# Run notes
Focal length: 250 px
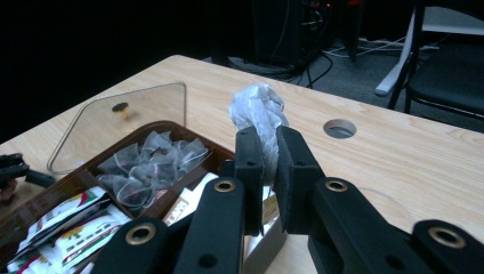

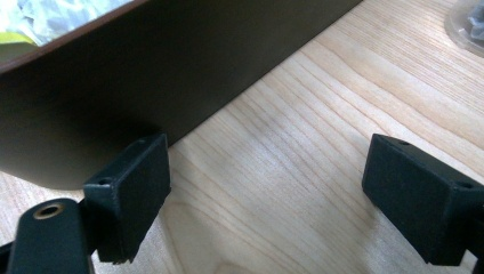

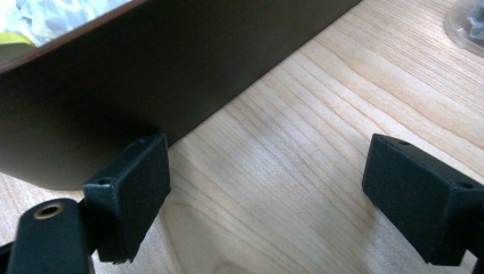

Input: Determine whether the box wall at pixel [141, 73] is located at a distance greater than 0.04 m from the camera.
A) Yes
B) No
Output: A) Yes
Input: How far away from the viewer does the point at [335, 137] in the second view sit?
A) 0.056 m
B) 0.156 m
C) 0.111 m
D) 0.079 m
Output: C) 0.111 m
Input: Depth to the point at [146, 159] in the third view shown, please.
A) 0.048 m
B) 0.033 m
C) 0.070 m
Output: C) 0.070 m
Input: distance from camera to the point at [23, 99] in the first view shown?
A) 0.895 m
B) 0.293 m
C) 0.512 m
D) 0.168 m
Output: A) 0.895 m
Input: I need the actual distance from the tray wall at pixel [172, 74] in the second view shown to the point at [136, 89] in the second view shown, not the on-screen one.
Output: 0.013 m.
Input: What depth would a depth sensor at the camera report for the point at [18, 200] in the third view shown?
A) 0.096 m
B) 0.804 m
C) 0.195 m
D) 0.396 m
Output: A) 0.096 m
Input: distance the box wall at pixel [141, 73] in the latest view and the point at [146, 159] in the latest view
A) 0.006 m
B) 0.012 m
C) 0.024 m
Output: C) 0.024 m
